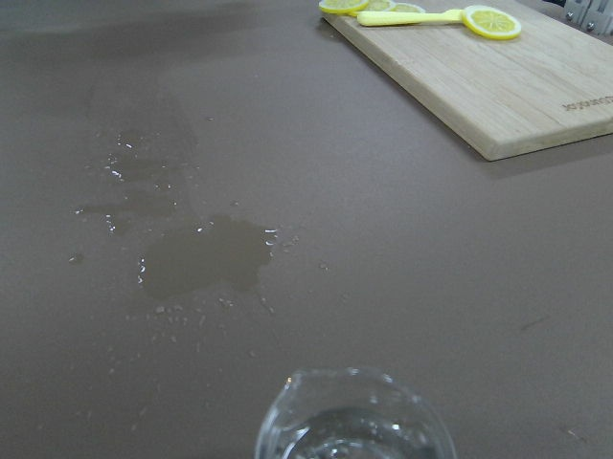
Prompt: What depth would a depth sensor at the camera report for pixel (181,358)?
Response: Around 20.4 centimetres.

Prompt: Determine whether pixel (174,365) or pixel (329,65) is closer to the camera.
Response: Pixel (174,365).

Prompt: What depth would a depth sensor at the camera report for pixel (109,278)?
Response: Around 23.7 centimetres.

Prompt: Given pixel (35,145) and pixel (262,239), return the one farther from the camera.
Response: Pixel (35,145).

